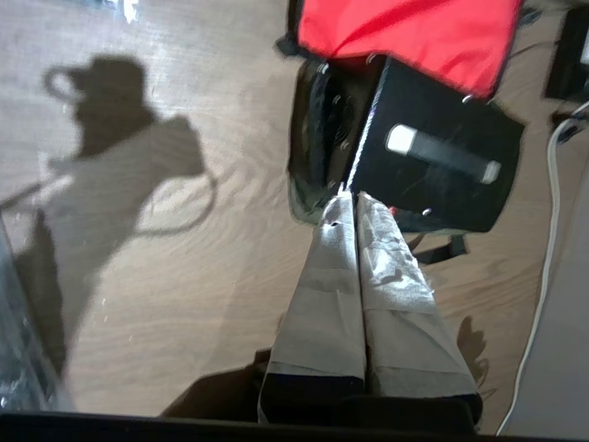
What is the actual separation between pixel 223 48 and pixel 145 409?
51.5 centimetres

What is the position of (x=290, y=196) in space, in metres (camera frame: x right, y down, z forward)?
(-0.007, -0.035, 0.594)

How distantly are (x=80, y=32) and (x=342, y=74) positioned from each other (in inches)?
11.47

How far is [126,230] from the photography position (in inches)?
20.21

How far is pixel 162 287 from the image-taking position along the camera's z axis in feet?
1.81

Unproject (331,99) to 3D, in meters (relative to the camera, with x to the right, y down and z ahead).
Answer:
(0.044, -0.151, 0.498)

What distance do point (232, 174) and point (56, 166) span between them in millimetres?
203

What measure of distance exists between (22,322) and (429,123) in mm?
538

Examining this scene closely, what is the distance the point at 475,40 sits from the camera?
54.5 centimetres

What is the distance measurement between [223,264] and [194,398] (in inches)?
8.72

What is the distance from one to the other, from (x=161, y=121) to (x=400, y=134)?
28.7cm

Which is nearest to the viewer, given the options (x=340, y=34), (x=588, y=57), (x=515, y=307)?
(x=340, y=34)

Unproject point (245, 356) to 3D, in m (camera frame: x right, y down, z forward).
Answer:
(-0.079, 0.217, 0.639)

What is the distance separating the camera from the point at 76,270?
503 millimetres

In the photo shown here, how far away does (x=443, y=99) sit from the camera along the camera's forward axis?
0.47m

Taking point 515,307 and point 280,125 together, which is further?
point 515,307

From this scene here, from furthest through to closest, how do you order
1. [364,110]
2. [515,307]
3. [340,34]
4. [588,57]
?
[515,307] > [588,57] > [340,34] > [364,110]

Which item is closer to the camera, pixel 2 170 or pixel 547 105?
pixel 2 170

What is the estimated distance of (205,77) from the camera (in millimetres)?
502

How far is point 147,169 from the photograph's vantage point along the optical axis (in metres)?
0.50

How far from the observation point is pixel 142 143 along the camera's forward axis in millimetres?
494

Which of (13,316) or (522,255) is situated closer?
(13,316)

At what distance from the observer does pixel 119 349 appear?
55.1 centimetres
